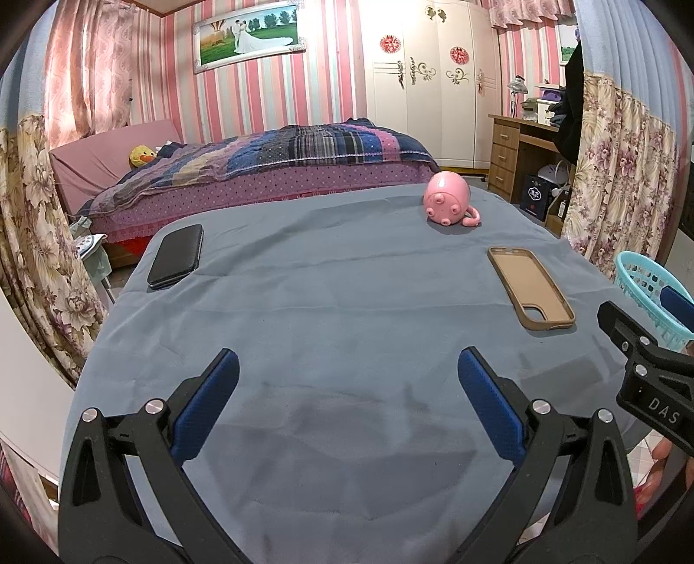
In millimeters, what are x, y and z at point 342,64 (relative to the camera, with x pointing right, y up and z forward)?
(-51, 2401, 2344)

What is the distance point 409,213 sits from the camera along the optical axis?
438 millimetres

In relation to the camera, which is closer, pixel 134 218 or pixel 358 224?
pixel 358 224

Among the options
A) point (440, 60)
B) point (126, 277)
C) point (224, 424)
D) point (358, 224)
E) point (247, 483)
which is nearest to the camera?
point (247, 483)

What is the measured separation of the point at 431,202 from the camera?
1.280ft

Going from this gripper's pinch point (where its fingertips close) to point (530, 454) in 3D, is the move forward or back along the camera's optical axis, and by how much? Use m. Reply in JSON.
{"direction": "back", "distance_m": 0.088}

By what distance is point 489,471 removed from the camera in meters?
0.120

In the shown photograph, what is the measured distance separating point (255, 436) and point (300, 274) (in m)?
0.192

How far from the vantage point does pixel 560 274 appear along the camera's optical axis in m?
0.278

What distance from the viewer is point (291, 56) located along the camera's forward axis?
7.243 ft

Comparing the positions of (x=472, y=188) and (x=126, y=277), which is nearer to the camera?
(x=472, y=188)

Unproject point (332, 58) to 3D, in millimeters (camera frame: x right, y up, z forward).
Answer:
(-154, 2456, 2291)

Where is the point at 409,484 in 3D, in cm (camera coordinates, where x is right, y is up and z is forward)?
(3.8, -12.7, 12.3)

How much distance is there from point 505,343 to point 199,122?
138.09 inches

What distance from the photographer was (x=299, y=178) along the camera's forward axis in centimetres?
118.5

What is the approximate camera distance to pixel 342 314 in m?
0.251

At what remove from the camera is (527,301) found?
0.799 ft

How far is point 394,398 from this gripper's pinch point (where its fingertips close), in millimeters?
79

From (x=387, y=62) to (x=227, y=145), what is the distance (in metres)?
1.668

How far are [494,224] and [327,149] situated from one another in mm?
976

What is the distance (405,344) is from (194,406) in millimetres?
182

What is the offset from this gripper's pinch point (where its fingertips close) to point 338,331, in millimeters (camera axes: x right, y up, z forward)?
(-7, -14, 104)

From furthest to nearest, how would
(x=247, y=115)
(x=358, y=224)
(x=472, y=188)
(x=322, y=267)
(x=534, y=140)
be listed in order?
(x=247, y=115), (x=534, y=140), (x=472, y=188), (x=358, y=224), (x=322, y=267)

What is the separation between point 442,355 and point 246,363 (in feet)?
0.535

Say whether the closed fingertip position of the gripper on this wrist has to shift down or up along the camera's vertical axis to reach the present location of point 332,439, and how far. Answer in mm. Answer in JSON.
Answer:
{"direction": "down", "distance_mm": 73}

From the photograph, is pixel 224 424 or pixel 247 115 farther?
pixel 247 115

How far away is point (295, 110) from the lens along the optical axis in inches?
102.79
